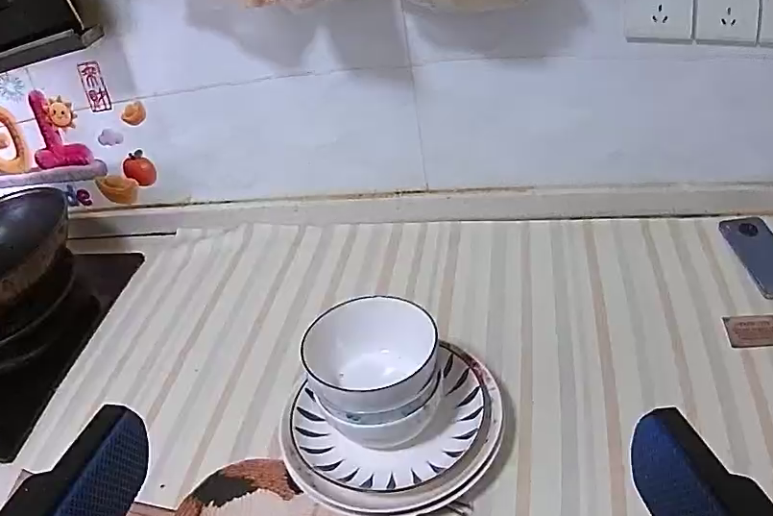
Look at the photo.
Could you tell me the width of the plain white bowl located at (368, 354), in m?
Approximately 0.112 m.
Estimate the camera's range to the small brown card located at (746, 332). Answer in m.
Roughly 0.556 m.
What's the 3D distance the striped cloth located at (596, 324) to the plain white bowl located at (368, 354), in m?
roughly 0.264 m
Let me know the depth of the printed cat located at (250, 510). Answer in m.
Looks like 0.486 m.
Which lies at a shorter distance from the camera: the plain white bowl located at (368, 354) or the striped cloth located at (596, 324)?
The plain white bowl sits closer.
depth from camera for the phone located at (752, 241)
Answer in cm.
66.0 cm from the camera.
